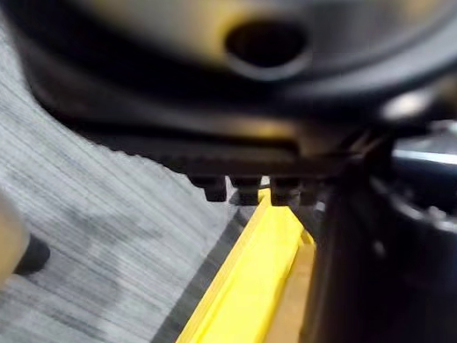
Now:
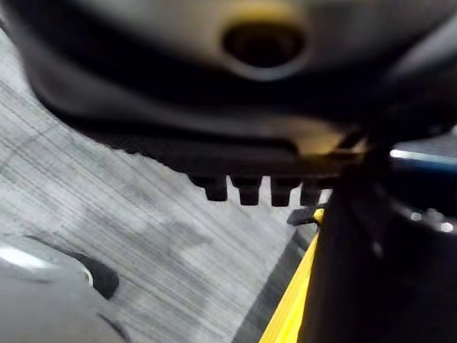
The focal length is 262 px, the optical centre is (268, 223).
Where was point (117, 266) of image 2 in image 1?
[48, 238]
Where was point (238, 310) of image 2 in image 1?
[178, 283]
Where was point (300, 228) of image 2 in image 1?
[241, 208]
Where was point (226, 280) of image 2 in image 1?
[166, 255]
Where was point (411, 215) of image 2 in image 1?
on the gripper
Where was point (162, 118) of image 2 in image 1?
on the gripper
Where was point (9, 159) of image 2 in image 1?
out of view
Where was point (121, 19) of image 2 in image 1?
on the gripper
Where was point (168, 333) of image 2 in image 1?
[104, 305]
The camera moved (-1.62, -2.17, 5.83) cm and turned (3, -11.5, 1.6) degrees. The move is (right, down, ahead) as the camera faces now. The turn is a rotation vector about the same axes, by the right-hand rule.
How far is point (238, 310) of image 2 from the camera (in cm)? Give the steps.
In image 1: (178, 283)
Lens distortion: small
Without the rotation = (178, 283) rotated by (-3, 11.5, -1.6) degrees = (235, 296)
Disparity in y = 296 - 310 = -14 px
Pixels from centre = 296 - 223 = 73 px
Depth = (focal length * move down - pixels from centre * move ahead) / disparity = (262 * (-2.17) - 73 * 5.83) / (-14) = (-568.54 - 425.59) / (-14) = -994.13 / (-14) = 71.0 cm
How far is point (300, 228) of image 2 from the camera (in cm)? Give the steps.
In image 1: (241, 208)
Lens distortion: small
Without the rotation = (241, 208) rotated by (-3, 11.5, -1.6) degrees = (294, 222)
Disparity in x = 294 - 300 = -6 px, too small to triangulate
Depth by eye: about 86.2 cm
